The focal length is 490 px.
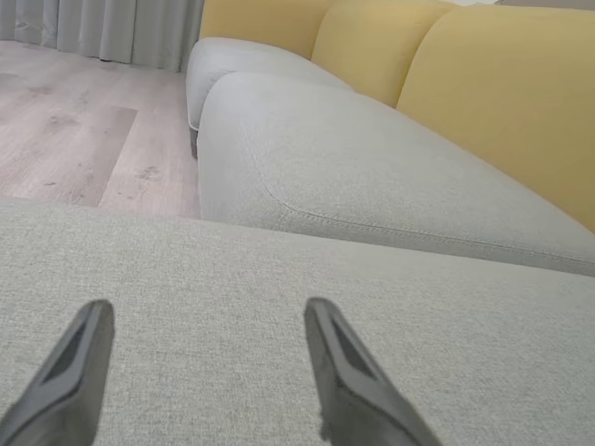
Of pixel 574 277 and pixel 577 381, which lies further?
pixel 574 277

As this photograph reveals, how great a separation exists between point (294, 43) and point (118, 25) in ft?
4.475

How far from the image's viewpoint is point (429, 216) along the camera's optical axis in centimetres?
68.2

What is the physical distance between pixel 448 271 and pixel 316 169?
320 mm

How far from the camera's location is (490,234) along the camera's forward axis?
2.286 ft

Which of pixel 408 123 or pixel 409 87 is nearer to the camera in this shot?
pixel 408 123

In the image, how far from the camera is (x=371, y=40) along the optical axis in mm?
2001

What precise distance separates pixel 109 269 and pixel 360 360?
243 mm

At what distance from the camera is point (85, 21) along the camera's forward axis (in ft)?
10.661

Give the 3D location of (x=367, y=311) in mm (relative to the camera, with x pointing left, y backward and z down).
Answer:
(-44, -326, 58)

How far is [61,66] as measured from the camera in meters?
2.790

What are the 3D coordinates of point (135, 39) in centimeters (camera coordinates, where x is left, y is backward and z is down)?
(111.7, -337.9, -127.1)

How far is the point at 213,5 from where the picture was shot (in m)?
2.687

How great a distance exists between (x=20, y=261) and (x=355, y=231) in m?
0.427

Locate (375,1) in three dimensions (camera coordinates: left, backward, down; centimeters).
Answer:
(-30.2, -216.6, -89.2)

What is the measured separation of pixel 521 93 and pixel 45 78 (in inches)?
86.51

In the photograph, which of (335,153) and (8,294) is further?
(335,153)

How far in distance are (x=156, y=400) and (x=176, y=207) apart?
1190 mm

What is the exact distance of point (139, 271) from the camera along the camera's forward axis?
0.301m

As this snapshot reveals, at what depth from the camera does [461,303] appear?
14.68 inches

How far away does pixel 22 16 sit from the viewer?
3146mm

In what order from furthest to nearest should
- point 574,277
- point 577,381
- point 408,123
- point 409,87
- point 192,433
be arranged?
point 409,87 → point 408,123 → point 574,277 → point 577,381 → point 192,433

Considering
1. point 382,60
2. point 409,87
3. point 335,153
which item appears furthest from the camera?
point 382,60
